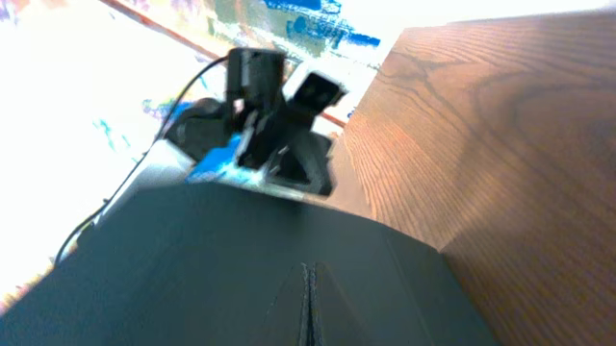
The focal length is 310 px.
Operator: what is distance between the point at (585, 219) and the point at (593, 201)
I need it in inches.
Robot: 0.6 inches.
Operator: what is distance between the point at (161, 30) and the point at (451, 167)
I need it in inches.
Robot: 47.8 inches.
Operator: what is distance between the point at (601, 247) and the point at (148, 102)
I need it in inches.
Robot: 52.7 inches.
